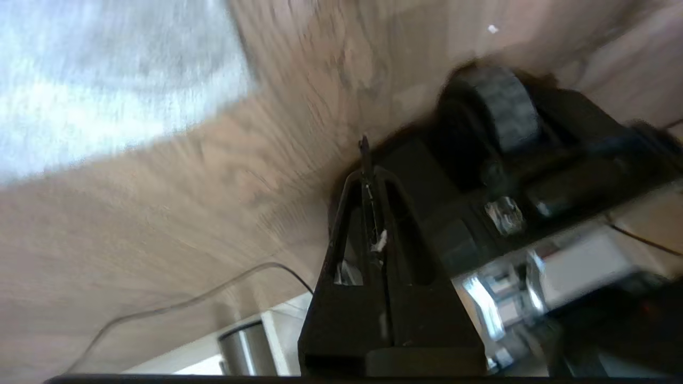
Input: Say the depth of point [41, 138]. I need it in millimeters. Leave out the unit.
Output: 290
Input: From the viewpoint of this shot, is point [62, 197] under 800 mm away? Answer yes or no.
Output: yes
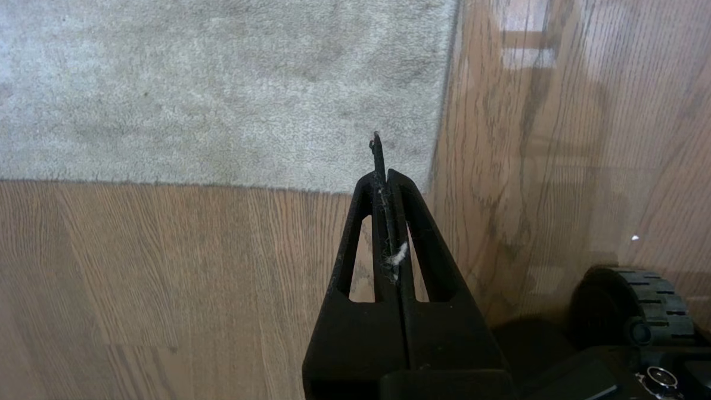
Input: Say the depth of point [321, 260]. I need it in millimeters. Leave out the unit.
Output: 532
Input: From the viewpoint of this shot, is point [559, 301] under 300 mm away? Answer yes or no.
Output: no
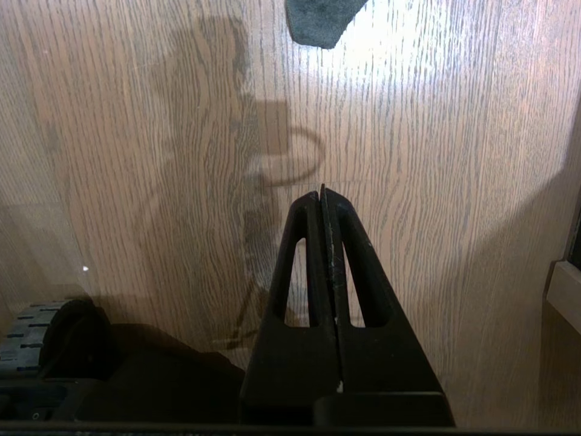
Input: Say the depth of point [124, 216]. I need it in millimeters. Leave out the unit.
Output: 476
Input: From the viewpoint of this shot, is point [393, 25] under 240 mm away? Answer yes or no.
Output: no
